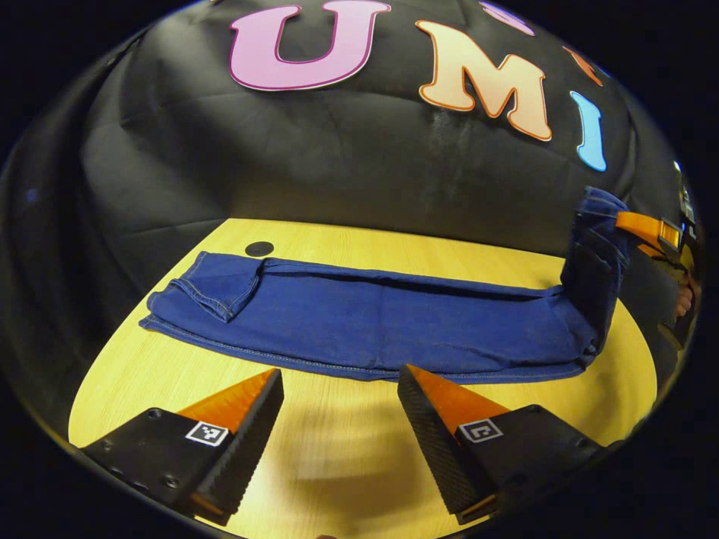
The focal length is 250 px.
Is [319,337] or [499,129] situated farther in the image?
[499,129]

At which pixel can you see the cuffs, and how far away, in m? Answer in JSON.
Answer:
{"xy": [199, 287], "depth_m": 0.282}

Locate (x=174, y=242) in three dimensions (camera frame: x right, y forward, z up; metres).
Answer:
(-0.465, 0.484, 0.082)

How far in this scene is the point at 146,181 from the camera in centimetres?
38.4

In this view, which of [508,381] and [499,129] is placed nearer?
[508,381]

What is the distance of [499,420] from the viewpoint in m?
0.067

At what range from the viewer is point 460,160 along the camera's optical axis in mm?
407

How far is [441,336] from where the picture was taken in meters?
0.288

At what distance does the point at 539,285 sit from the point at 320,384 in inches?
20.54

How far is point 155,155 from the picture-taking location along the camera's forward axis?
0.356 m

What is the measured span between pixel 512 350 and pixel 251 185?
57.3 centimetres

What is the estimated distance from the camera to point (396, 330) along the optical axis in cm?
29.1

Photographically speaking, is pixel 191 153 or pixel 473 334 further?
pixel 191 153

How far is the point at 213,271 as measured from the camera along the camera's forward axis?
1.058 feet

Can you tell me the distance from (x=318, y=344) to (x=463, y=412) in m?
0.197

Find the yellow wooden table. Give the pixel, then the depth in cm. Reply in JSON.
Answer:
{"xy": [340, 450], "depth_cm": 16.2}

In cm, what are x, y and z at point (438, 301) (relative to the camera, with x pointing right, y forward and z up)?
(11.7, 34.6, -5.3)

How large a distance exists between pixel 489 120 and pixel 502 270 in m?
0.362

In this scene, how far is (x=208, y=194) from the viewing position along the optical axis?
1.477ft
